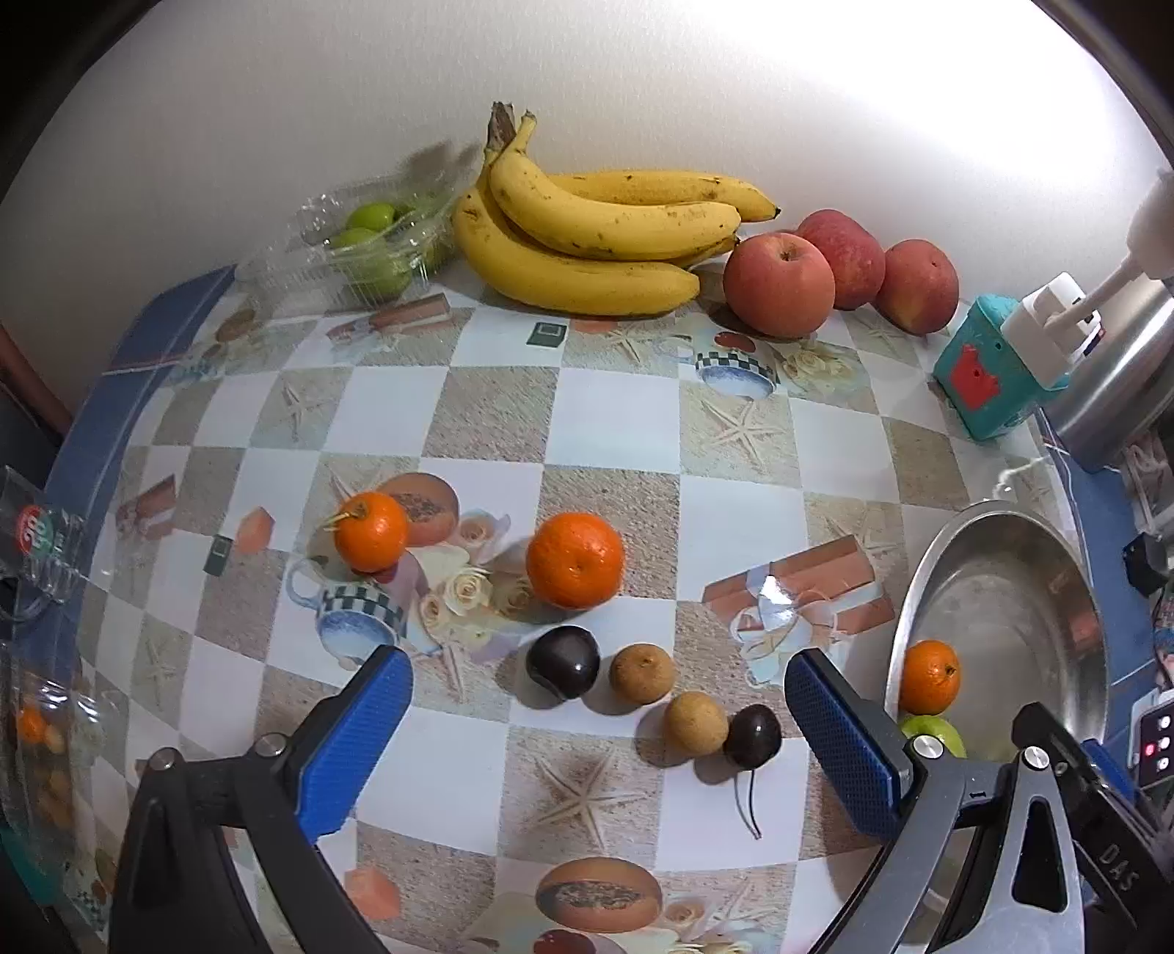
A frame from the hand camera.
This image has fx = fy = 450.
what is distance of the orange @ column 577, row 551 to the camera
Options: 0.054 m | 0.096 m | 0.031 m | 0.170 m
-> 0.170 m
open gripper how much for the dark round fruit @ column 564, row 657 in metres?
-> 0.027 m.
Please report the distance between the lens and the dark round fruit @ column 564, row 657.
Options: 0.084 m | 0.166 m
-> 0.166 m
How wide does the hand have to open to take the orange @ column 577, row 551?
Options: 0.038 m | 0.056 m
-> 0.038 m
